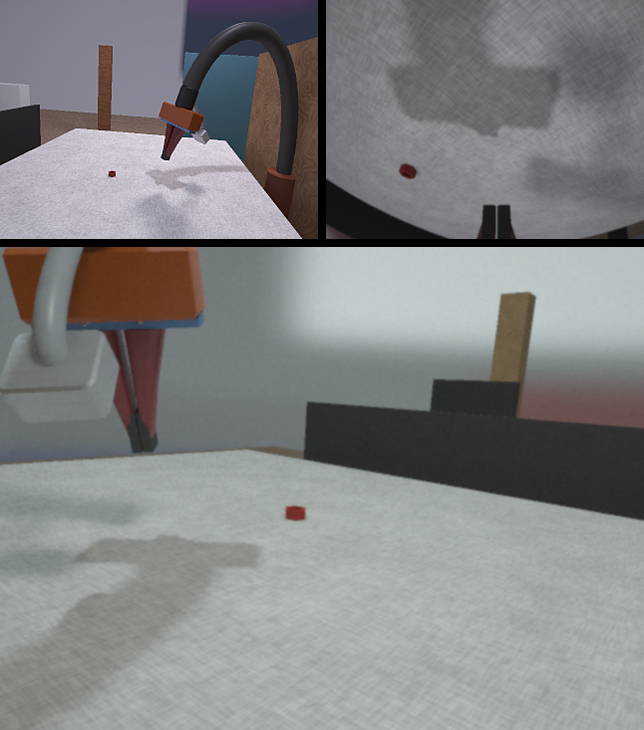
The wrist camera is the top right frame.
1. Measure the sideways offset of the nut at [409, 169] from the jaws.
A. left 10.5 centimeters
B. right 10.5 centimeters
A
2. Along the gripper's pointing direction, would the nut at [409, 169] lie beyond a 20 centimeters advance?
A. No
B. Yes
A
